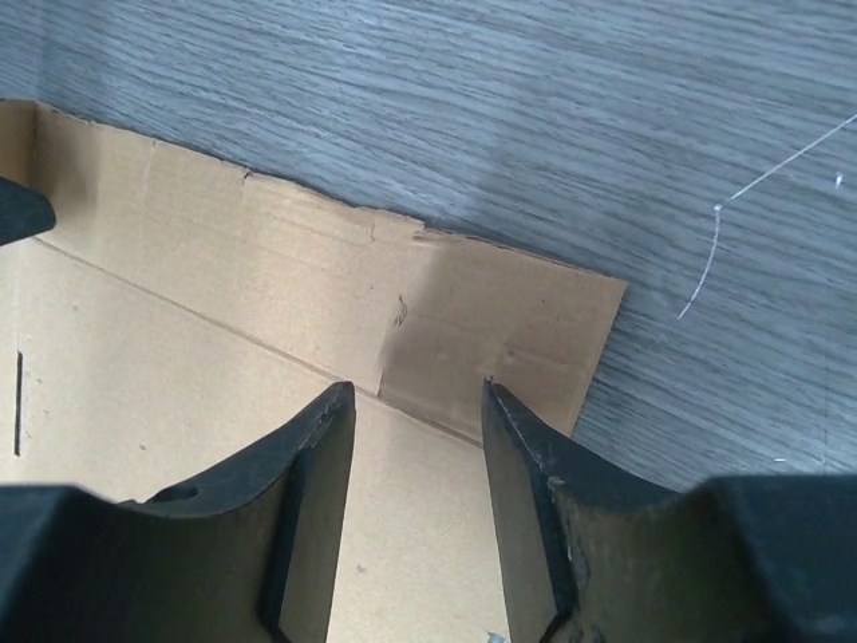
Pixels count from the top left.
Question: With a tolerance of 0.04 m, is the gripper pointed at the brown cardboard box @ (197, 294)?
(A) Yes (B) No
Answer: B

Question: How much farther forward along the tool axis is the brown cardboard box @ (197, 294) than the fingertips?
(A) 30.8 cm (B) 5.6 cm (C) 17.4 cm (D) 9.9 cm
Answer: B

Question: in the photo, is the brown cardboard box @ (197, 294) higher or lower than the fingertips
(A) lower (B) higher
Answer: B

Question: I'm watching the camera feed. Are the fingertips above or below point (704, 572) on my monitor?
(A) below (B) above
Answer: B

